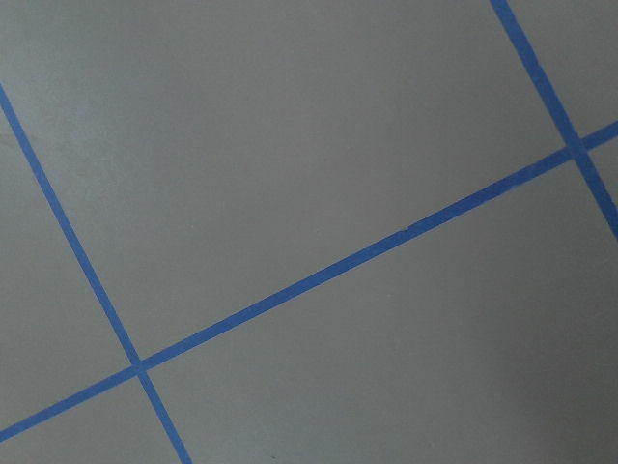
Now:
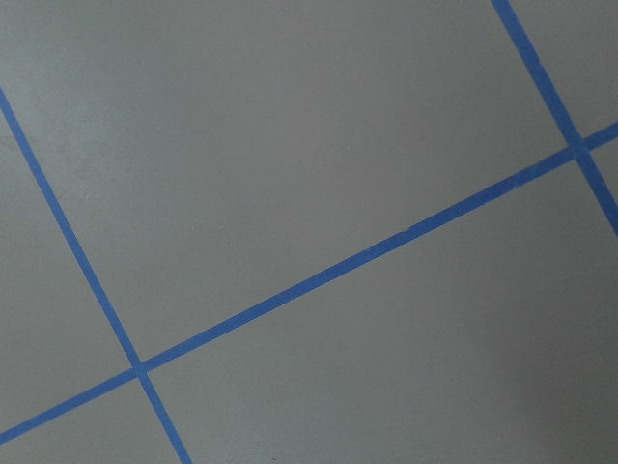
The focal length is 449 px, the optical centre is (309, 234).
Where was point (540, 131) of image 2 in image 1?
[538, 131]
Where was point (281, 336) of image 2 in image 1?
[281, 335]
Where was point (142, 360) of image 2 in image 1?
[141, 358]
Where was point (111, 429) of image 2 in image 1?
[110, 427]
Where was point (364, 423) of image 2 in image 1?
[363, 422]
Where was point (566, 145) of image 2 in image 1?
[564, 145]
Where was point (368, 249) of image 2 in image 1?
[367, 248]
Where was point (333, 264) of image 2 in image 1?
[333, 262]
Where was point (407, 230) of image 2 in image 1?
[406, 229]
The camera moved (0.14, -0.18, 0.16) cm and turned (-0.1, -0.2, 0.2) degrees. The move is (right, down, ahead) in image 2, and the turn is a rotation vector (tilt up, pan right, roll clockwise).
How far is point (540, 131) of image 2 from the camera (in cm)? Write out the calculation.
Match in image 1: (538, 131)
Lens distortion: small
Without the rotation = (538, 131) rotated by (0.1, 0.2, -0.2) degrees = (540, 129)
Parallax in y = 129 - 131 = -2 px, too small to triangulate
Depth ≈ 32.4 cm
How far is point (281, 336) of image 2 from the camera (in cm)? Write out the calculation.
Match in image 1: (281, 335)
Lens distortion: small
Without the rotation = (281, 335) rotated by (0.1, 0.2, -0.2) degrees = (283, 334)
Parallax in x = 283 - 281 = 2 px, too small to triangulate
Depth ≈ 37.7 cm
